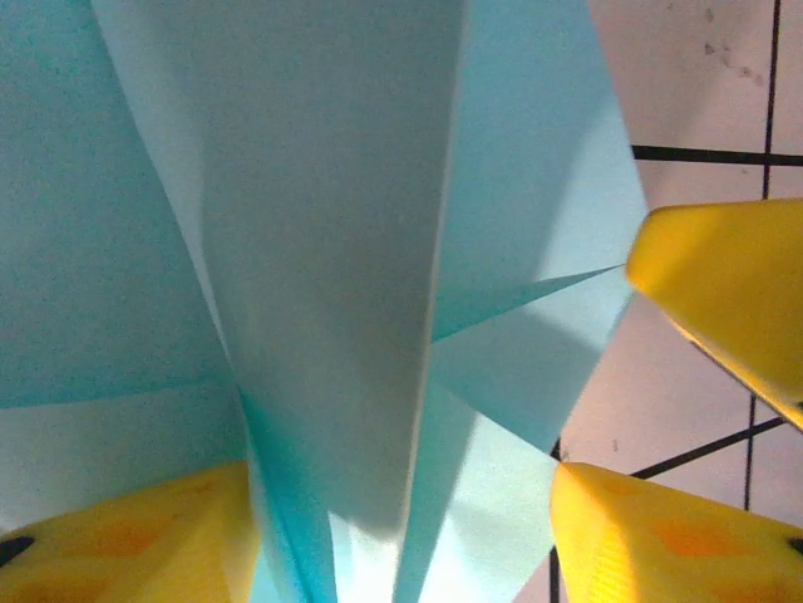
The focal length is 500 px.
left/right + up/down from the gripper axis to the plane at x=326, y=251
left: 1.5 cm, up: 4.0 cm

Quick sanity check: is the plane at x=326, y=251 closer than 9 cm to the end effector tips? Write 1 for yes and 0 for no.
1

